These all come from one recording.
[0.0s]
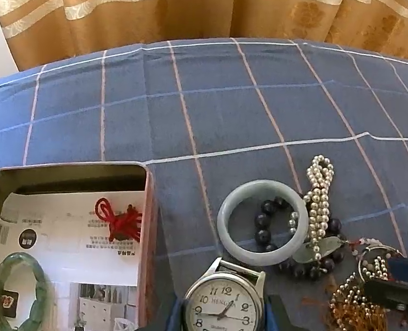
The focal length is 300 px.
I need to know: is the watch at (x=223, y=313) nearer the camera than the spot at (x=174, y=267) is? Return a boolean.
true
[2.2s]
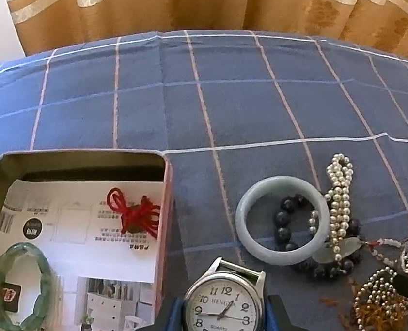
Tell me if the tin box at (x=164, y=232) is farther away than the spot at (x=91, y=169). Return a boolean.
false
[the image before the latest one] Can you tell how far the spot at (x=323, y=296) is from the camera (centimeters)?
21.0
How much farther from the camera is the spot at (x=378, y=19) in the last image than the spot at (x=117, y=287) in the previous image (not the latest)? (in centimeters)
54.8
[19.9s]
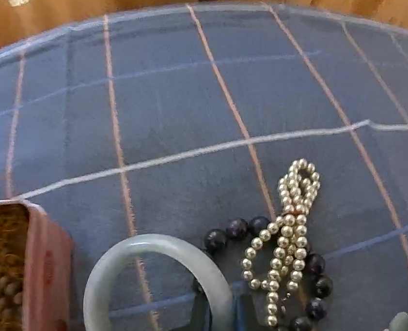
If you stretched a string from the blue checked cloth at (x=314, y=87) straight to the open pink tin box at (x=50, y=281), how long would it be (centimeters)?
24.8
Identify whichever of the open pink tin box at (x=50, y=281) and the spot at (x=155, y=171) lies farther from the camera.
spot at (x=155, y=171)
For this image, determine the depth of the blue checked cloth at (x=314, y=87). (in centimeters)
24.7
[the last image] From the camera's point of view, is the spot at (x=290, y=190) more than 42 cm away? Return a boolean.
false
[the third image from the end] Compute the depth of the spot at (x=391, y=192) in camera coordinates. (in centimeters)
27.0
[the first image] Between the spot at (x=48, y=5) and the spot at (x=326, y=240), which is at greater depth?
spot at (x=48, y=5)
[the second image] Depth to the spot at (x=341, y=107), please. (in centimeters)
31.8
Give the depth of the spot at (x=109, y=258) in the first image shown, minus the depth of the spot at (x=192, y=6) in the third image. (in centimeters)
-7.5
